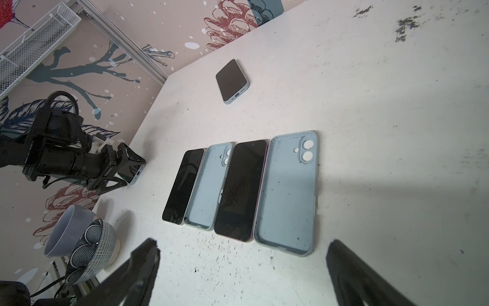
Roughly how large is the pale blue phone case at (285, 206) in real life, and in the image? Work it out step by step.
Real size ≈ 15.4 cm
Endpoints: (283, 250), (289, 134)
Apparent size = √((289 - 283)² + (250 - 134)²) = 116 px
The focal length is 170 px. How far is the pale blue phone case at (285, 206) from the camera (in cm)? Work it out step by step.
Depth = focal length × real size / apparent size = 170 × 15.4 / 116 = 22.6 cm
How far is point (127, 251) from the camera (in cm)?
37.3
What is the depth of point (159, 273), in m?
0.29
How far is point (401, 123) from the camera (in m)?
0.20
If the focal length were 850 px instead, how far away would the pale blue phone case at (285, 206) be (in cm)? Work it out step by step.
Depth = focal length × real size / apparent size = 850 × 15.4 / 116 = 112.8 cm
